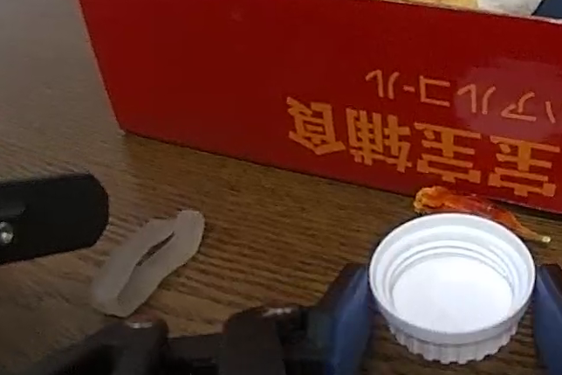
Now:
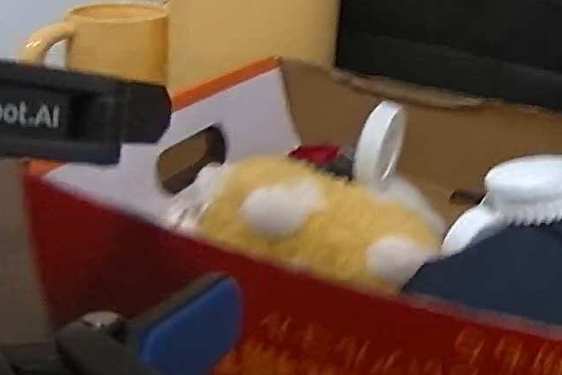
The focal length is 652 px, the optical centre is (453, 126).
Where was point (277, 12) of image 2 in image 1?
out of view
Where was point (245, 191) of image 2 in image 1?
out of view
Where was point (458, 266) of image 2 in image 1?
out of view
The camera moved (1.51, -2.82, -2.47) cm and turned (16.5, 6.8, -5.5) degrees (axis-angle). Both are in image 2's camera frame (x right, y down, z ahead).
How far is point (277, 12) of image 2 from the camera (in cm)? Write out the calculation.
Match in image 1: out of view, so can't triangulate
Depth ~ 45.0 cm
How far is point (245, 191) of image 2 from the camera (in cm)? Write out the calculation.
Match in image 1: out of view, so can't triangulate
Depth ~ 23.0 cm
